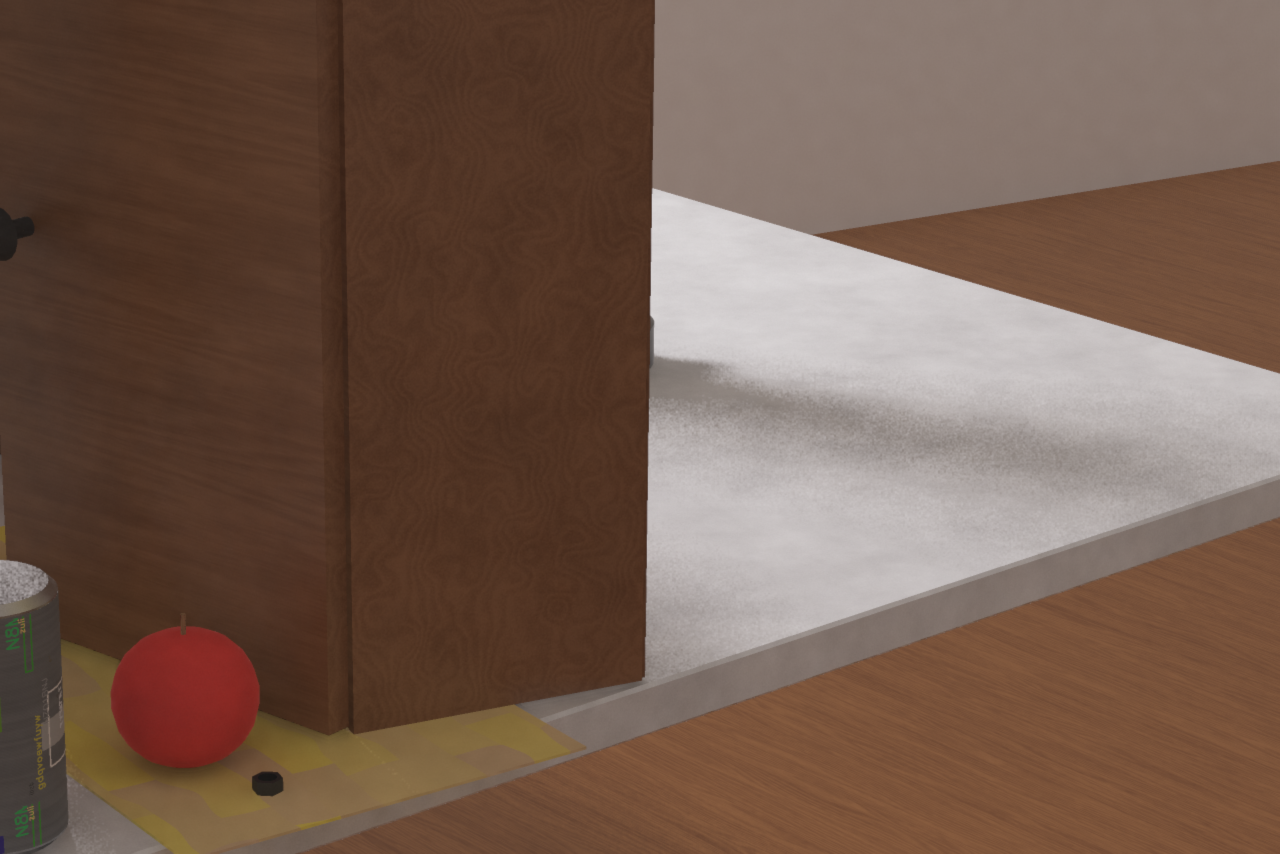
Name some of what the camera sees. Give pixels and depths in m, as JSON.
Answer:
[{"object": "nut", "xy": [267, 783], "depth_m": 1.562}]

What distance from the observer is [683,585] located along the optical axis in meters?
1.834

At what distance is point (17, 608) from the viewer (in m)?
1.466

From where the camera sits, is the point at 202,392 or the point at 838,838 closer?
the point at 202,392

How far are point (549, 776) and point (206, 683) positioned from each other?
207.9cm

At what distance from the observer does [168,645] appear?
1.572 meters

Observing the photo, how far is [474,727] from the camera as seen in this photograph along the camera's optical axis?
1643mm

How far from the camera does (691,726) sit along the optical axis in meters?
3.754

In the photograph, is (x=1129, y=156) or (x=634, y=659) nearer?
(x=634, y=659)

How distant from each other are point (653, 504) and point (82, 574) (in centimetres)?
38.2

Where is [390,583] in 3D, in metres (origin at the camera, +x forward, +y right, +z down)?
(1.618, -0.120, 0.076)

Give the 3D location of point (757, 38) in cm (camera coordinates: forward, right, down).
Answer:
(558.2, 19.6, -64.7)

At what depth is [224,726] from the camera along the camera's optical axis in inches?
61.71

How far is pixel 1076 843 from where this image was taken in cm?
348.0

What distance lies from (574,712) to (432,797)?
0.092 metres

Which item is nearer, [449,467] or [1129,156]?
[449,467]

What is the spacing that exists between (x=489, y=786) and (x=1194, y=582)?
2.671 m

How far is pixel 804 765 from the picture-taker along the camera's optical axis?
144.01 inches
